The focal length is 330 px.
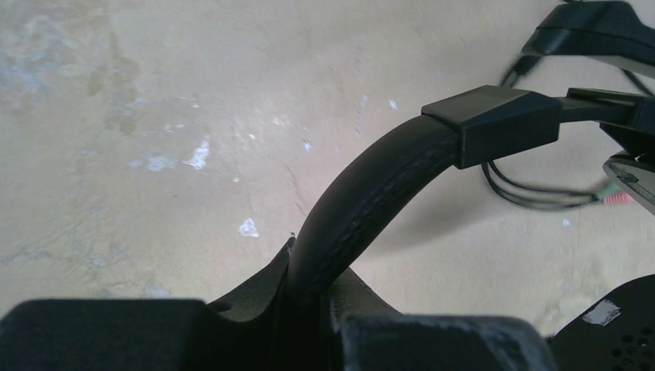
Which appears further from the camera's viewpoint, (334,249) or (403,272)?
(403,272)

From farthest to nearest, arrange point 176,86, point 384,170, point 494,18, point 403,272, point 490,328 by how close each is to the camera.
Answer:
point 403,272
point 176,86
point 494,18
point 384,170
point 490,328

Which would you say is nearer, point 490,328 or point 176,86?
point 490,328

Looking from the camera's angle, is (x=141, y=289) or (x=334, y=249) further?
(x=141, y=289)

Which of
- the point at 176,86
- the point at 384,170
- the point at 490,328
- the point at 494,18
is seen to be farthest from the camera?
the point at 176,86

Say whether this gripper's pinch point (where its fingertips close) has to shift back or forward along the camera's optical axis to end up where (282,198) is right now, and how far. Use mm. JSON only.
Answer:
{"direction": "forward", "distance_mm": 121}

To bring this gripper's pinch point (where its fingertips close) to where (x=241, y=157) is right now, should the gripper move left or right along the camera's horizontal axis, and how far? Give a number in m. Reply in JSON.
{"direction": "left", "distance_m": 0.064}

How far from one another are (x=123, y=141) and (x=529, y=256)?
34.1 centimetres

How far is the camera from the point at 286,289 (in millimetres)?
92

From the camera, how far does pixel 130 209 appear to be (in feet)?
0.92

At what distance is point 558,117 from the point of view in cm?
7.6

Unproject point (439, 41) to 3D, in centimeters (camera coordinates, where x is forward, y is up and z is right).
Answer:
(23.4, 10.4, 7.6)

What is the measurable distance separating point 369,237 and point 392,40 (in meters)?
0.20

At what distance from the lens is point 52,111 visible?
263 mm

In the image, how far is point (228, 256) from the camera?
0.934 ft

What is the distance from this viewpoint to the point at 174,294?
296 millimetres

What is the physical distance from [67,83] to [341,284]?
0.29 m

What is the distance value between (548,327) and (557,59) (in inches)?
8.59

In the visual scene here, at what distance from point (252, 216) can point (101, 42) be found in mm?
174

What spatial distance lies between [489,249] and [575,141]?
0.10 meters

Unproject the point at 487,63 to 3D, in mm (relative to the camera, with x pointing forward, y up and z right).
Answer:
(236, 89, 111)

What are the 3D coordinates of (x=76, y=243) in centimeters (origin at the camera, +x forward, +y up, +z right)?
(29.0, -4.8, -22.7)

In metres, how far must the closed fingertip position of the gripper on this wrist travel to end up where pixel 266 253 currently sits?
0.14

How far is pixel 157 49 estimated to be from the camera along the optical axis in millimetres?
247

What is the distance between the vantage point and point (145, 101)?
0.842ft

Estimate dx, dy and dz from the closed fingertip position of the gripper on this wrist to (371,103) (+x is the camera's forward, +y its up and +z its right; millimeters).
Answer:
(99, 88, 37)

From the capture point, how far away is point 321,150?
0.846ft
